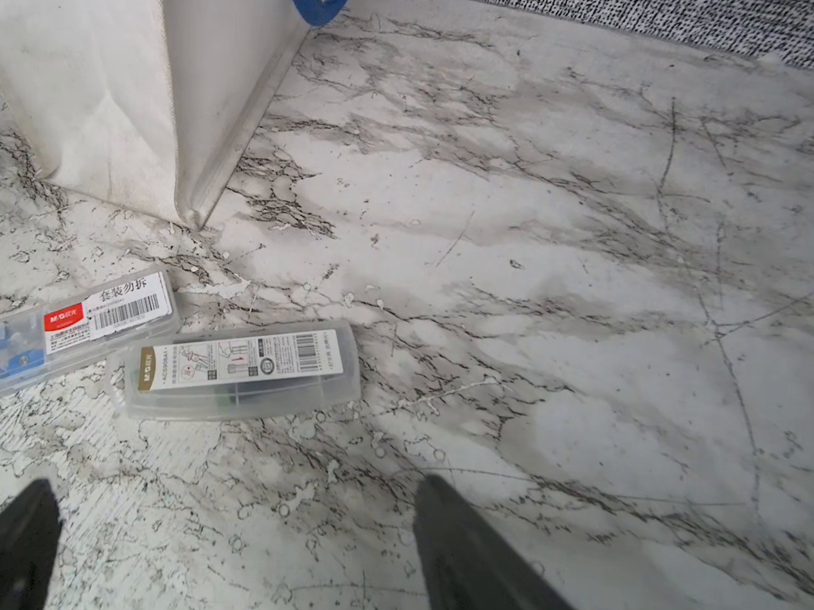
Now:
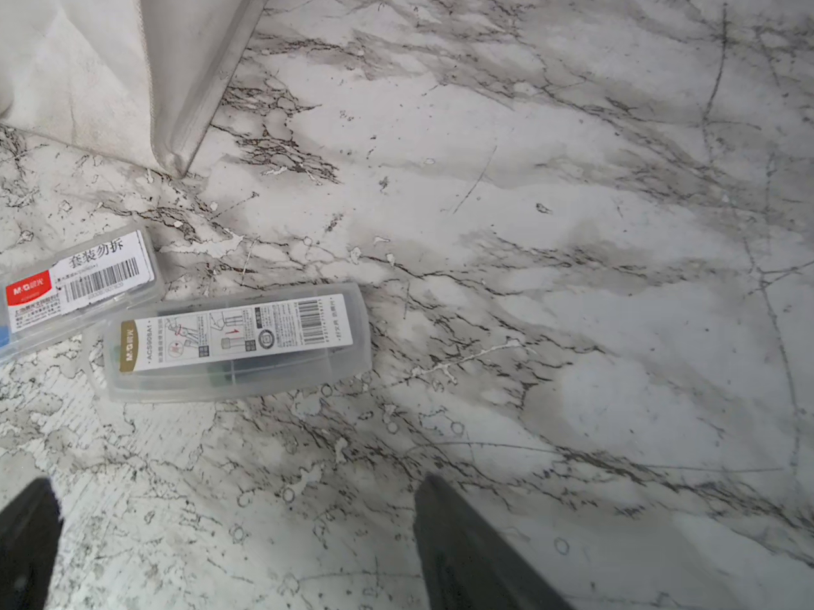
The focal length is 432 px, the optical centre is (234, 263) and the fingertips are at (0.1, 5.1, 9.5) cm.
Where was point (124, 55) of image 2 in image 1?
[156, 129]
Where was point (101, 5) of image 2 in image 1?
[141, 91]
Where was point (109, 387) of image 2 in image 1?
[128, 405]
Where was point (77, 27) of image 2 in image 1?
[120, 107]
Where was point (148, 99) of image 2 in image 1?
[174, 164]
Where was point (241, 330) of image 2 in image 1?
[245, 357]
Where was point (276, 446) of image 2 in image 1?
[274, 465]
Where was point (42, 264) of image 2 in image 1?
[75, 298]
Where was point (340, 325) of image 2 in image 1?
[332, 356]
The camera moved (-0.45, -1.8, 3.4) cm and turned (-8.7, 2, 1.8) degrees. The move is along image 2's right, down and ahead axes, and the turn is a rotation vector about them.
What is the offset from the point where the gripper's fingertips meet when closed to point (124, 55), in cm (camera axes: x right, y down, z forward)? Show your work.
Match in image 1: (156, 129)
Lens distortion: small
With the camera's turn undone = (156, 129) rotated by (8.7, -2, -1.8) degrees = (129, 55)
Disparity in x = 129 - 124 = 5 px, too small to triangulate
Depth ~ 21.9 cm
Right of the camera ~ -5.6 cm
Down from the camera ~ -9.8 cm
Offset = (right, down, depth) - fingertips = (-5.6, -9.8, 21.9) - (0.1, 5.1, 9.5) = (-5.7, -14.9, 12.4) cm
Between the fingers? no
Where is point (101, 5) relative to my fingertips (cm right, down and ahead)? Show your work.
Match in image 1: (141, 91)
Lens distortion: small, but non-square pixels can throw off triangulation
Depth ~ 20.5 cm
Right of the camera ~ -6.3 cm
Down from the camera ~ -11.4 cm
Offset = (right, down, depth) - fingertips = (-6.3, -11.4, 20.5) - (0.1, 5.1, 9.5) = (-6.4, -16.5, 11.0) cm
Between the fingers? no
